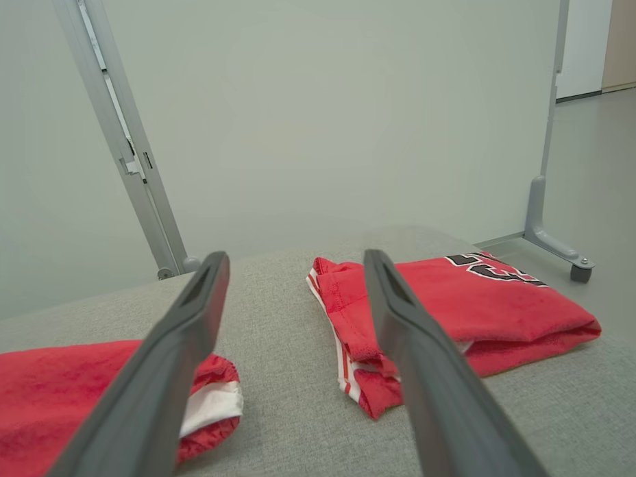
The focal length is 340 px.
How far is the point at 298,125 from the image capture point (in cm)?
73.5

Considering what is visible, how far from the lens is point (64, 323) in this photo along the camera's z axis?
38.0cm

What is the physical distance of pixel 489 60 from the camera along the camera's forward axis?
79.3 cm

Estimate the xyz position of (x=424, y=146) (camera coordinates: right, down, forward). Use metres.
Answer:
(0.252, -0.221, 0.833)

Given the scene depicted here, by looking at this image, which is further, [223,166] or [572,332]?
[223,166]

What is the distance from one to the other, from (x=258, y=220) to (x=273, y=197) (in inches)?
2.63

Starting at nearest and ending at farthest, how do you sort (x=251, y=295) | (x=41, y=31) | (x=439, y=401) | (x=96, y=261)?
(x=439, y=401) < (x=251, y=295) < (x=41, y=31) < (x=96, y=261)

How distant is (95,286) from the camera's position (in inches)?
28.95

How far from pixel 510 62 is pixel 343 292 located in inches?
30.79

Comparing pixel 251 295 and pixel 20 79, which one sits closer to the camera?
pixel 251 295

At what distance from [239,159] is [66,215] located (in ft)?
1.276

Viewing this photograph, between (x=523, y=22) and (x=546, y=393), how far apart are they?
33.44 inches

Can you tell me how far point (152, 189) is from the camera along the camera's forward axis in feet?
2.301

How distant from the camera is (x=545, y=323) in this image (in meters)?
0.272

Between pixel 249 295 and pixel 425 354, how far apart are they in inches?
12.93

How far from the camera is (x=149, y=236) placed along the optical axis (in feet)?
2.409

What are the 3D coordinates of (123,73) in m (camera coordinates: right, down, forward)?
(-0.375, -0.319, 0.605)

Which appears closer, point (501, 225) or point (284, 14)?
point (284, 14)

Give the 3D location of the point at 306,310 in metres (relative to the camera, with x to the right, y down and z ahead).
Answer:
(-0.012, 0.074, 0.347)

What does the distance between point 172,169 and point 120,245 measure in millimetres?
211

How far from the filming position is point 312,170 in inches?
30.77

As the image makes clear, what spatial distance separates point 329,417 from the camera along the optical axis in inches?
9.55

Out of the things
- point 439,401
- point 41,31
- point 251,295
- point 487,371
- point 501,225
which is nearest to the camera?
point 439,401
